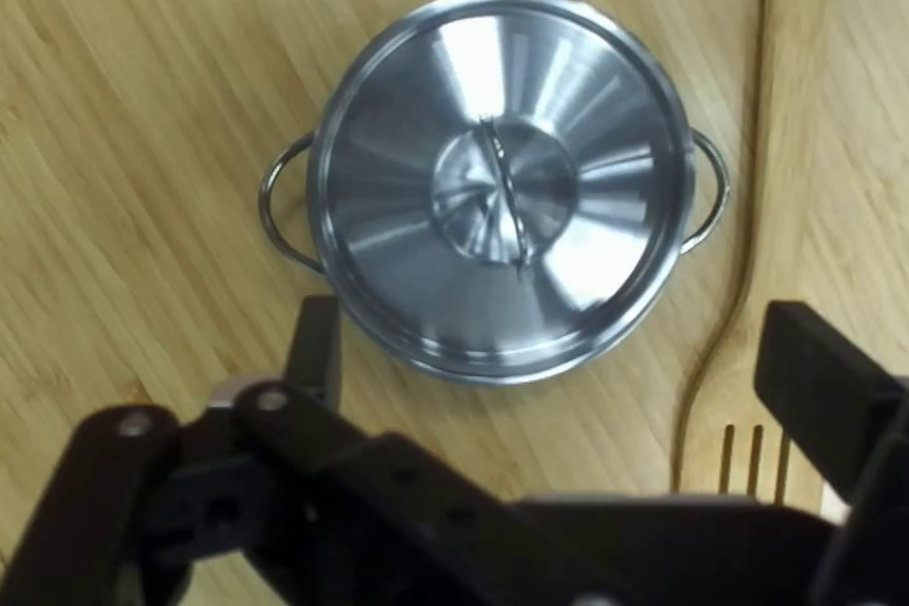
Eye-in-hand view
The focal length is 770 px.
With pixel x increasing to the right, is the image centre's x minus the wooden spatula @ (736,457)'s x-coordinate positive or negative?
negative

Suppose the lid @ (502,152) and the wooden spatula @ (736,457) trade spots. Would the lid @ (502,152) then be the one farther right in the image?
yes

